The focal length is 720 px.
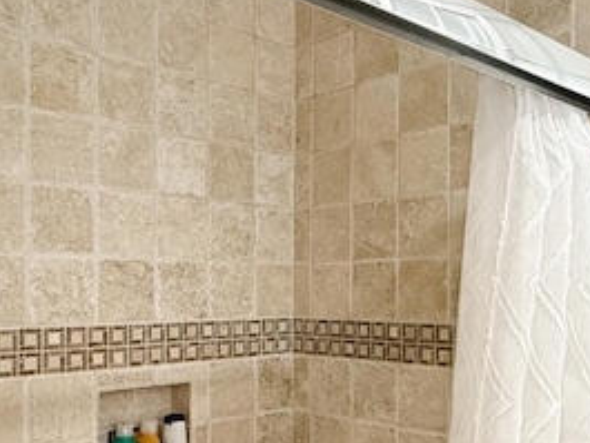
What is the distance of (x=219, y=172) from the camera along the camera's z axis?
1723 millimetres

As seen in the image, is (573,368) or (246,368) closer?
(573,368)

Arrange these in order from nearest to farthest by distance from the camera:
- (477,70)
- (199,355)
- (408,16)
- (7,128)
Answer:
(408,16) → (477,70) → (7,128) → (199,355)

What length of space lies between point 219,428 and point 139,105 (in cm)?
76

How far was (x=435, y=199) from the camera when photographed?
160 centimetres

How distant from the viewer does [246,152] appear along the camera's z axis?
1.79 metres

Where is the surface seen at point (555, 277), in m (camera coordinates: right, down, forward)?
(0.39, 0.08, 1.04)

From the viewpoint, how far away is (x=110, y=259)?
4.97ft

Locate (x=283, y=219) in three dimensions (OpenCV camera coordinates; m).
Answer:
(-0.02, 0.00, 1.86)

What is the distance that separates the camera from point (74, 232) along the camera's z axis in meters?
1.47

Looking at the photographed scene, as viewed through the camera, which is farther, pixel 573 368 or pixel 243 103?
pixel 243 103

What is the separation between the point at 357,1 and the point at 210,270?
987mm

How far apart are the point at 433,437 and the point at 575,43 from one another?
871 millimetres

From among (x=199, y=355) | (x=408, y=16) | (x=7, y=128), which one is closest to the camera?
(x=408, y=16)

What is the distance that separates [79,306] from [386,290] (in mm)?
681

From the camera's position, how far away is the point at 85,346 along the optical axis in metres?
1.46

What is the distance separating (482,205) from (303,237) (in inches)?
32.4

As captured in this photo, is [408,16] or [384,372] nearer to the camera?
[408,16]

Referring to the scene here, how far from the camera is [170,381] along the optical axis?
5.21 ft

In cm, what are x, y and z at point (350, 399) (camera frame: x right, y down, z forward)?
(14, 44, 171)

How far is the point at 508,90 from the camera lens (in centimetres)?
109

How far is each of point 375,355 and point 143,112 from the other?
759mm

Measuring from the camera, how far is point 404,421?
1600 millimetres
